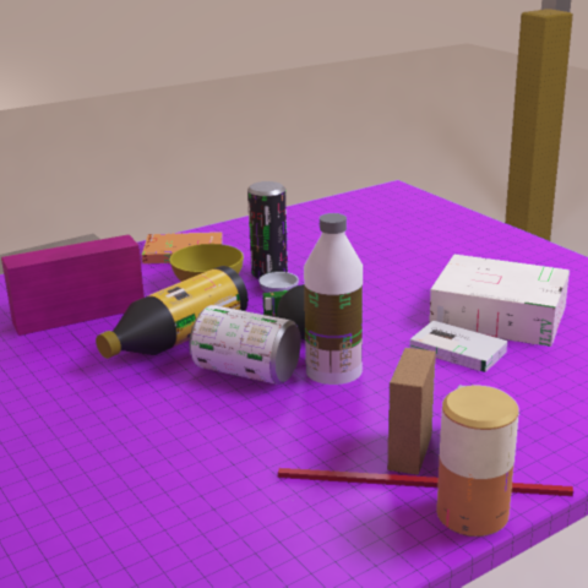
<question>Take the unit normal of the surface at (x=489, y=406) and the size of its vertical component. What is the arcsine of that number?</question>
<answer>90 deg.</answer>
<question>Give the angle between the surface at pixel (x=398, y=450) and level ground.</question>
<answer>90 deg.</answer>
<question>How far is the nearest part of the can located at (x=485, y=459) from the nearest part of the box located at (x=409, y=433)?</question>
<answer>1.7 inches.</answer>
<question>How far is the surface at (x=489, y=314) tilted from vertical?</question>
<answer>0 deg.</answer>
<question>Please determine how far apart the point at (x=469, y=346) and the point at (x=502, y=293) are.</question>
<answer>3.6 inches.</answer>
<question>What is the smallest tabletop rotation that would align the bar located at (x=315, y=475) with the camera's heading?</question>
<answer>80 deg.</answer>
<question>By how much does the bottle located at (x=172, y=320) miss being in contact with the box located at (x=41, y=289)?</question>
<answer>2.6 inches.</answer>
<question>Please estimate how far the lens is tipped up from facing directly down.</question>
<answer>65 deg.</answer>
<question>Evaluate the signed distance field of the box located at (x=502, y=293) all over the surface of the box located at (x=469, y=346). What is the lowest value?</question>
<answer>0.4 inches.</answer>
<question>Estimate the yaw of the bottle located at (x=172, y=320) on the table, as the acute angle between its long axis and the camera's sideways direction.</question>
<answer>47 deg.</answer>
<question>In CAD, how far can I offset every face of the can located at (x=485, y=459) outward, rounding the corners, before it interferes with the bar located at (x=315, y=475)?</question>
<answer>0.2 inches.</answer>
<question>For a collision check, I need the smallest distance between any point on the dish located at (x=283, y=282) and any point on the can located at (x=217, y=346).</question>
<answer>6.2 inches.</answer>
